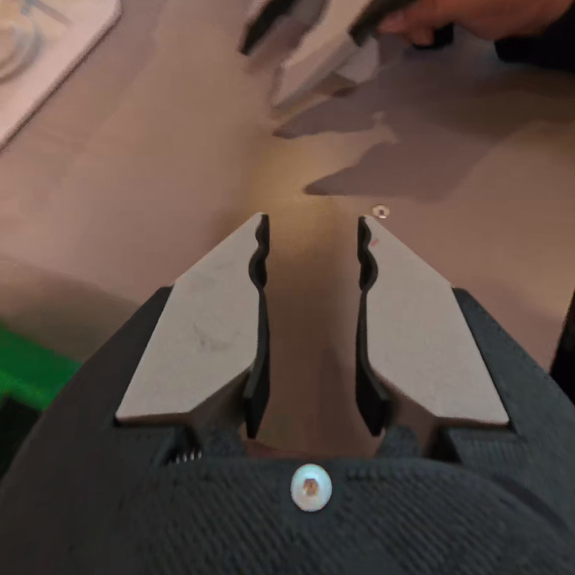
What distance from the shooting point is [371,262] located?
10.2 cm

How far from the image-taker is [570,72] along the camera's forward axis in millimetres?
243

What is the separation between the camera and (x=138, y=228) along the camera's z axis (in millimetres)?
293

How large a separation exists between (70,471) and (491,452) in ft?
0.226

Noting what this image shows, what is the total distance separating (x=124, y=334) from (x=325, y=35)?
0.614 ft

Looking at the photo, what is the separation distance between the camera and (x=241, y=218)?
27.8cm

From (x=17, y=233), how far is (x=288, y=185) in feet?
0.784

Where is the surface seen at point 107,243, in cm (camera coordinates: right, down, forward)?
(-14.8, -4.0, 29.6)

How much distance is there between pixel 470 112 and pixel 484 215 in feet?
0.295

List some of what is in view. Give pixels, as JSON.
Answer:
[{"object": "small silver nut", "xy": [381, 211]}]

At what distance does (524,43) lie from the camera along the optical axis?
21.9 centimetres

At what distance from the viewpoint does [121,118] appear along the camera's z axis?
0.315 meters

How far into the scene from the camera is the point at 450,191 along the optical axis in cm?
24.9

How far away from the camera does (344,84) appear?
0.280 m

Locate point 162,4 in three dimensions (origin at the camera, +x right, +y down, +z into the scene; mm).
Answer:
(-128, -292, 330)
